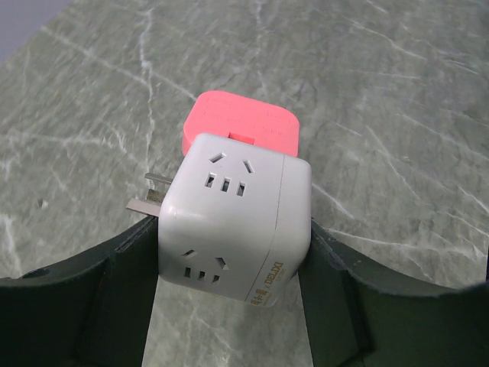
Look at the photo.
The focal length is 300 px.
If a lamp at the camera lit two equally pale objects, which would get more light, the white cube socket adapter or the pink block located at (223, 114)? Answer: the white cube socket adapter
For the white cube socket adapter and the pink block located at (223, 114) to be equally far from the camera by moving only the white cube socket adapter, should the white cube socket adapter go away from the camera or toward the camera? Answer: away from the camera
